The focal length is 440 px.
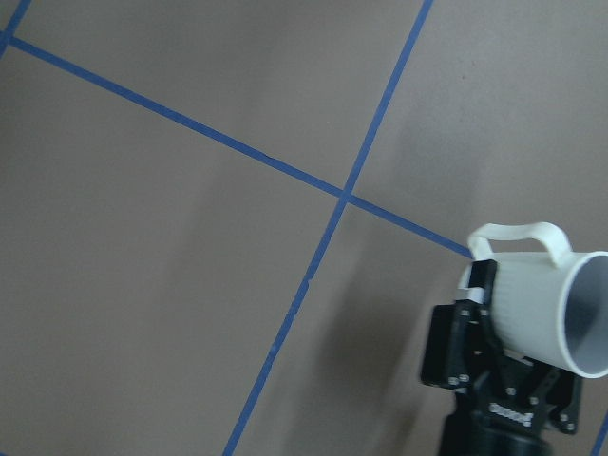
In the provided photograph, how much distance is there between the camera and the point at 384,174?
19.81 inches

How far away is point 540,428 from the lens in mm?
314

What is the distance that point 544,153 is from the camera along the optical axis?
524mm

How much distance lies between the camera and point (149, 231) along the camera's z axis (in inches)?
18.67

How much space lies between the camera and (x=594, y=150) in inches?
20.86

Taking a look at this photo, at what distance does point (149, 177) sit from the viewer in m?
0.477

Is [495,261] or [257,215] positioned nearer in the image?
[495,261]

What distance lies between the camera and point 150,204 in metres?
0.475

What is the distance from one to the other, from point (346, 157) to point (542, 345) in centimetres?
28.5

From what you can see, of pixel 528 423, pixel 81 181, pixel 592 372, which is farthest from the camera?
pixel 81 181

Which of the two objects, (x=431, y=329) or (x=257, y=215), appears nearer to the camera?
(x=431, y=329)

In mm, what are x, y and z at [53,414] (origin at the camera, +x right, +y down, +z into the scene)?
(-260, 191, 457)

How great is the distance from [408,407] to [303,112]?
35.1cm

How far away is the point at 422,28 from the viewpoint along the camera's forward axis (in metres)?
0.515

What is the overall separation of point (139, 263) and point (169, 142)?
0.134 meters

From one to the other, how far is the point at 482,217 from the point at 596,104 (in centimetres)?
20.3

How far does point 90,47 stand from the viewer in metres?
0.476

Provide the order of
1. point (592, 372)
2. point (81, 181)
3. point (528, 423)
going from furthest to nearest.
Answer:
point (81, 181)
point (528, 423)
point (592, 372)

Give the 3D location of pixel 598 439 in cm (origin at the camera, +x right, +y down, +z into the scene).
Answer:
(34.6, 24.6, 51.5)

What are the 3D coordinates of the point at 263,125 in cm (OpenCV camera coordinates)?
(-4.5, -11.6, 49.1)

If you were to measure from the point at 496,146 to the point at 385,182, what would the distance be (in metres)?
0.141

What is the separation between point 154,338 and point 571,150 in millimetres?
526

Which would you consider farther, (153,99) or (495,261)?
(153,99)
